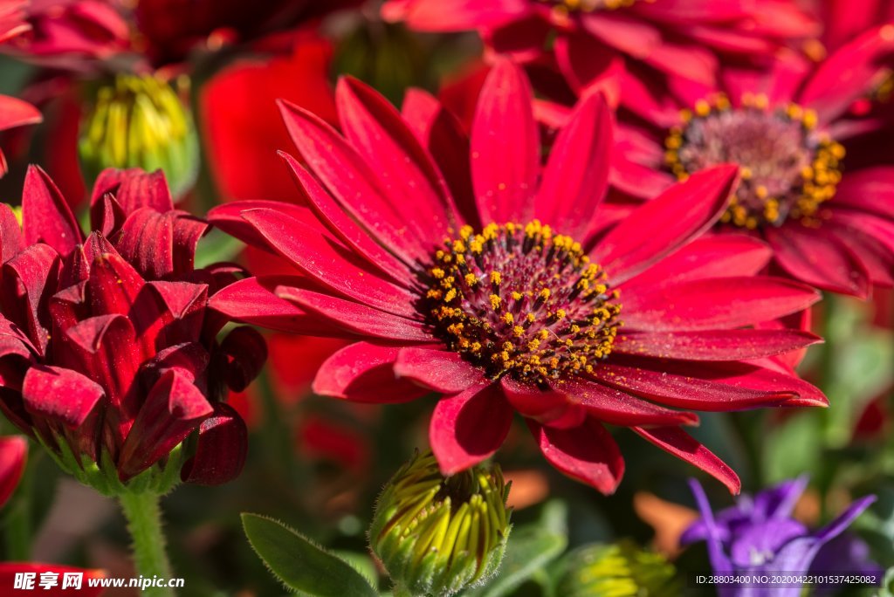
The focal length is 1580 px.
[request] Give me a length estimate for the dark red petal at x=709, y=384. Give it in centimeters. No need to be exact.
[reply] It comes to about 2 cm.
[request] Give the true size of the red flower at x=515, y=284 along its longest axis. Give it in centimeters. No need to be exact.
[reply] Approximately 6 cm.
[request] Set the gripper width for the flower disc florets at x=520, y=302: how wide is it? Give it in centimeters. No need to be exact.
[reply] About 2 cm across.
